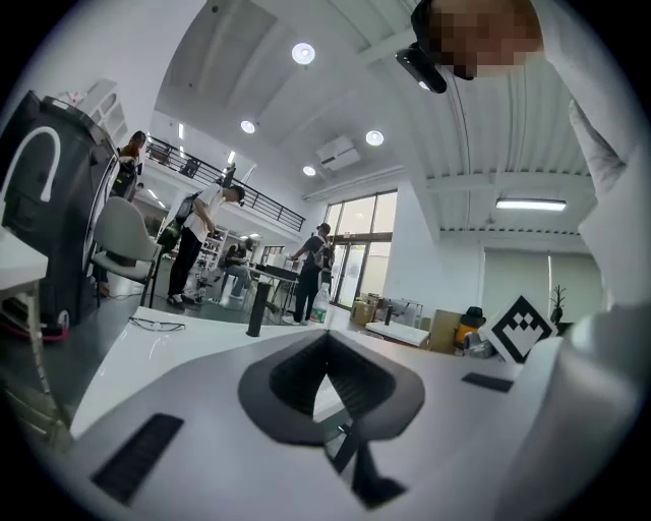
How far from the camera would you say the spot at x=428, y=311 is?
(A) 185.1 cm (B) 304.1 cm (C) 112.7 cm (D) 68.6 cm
B
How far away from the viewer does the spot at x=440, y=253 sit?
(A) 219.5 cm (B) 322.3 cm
B
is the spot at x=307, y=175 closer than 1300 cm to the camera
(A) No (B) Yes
B
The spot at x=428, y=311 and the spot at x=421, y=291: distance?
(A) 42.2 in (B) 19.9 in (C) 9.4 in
B
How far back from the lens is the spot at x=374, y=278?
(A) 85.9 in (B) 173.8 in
B
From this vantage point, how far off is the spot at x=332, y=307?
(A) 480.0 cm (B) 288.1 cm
A
